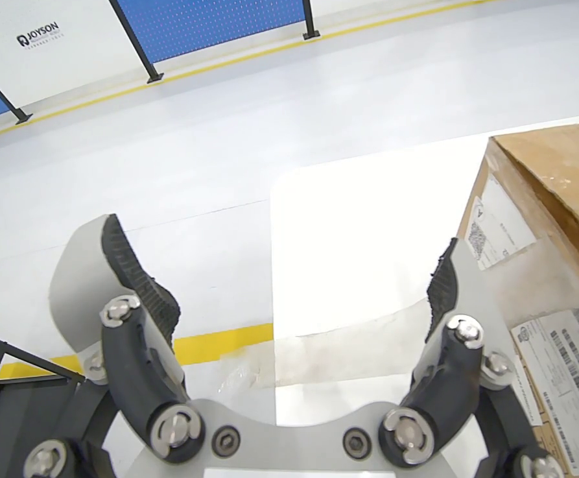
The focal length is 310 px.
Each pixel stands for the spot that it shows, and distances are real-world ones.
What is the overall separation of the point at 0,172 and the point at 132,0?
62.56 inches

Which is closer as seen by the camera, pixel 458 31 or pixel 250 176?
pixel 250 176

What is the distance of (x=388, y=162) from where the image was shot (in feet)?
1.54

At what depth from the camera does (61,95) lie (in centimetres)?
257.2

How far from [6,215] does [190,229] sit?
132.4cm

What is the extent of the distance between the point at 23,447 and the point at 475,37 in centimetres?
304.3

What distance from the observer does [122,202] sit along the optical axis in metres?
1.63

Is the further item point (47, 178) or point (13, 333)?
point (47, 178)

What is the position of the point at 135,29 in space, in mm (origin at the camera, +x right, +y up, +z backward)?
(-1199, 1629, -2277)

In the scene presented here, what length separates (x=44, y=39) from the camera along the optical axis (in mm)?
2243

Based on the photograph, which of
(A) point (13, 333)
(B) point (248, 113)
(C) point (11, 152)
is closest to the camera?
(A) point (13, 333)

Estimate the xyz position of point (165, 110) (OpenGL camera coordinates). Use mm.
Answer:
(-878, 908, -2138)

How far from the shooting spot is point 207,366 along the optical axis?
1.03m

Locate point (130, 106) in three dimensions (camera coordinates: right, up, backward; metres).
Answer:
(-1.221, 1.020, -2.302)

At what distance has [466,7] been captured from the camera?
224.8 centimetres

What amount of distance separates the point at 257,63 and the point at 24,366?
90.53 inches

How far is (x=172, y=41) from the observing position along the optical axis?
237.2cm

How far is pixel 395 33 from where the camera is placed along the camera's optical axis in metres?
2.17

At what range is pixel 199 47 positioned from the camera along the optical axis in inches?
95.46

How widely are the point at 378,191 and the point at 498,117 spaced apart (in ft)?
4.63

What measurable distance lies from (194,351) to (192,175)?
0.93 m

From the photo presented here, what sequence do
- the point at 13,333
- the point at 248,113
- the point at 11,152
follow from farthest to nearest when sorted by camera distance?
the point at 11,152 → the point at 248,113 → the point at 13,333

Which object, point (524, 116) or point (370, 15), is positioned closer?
point (524, 116)
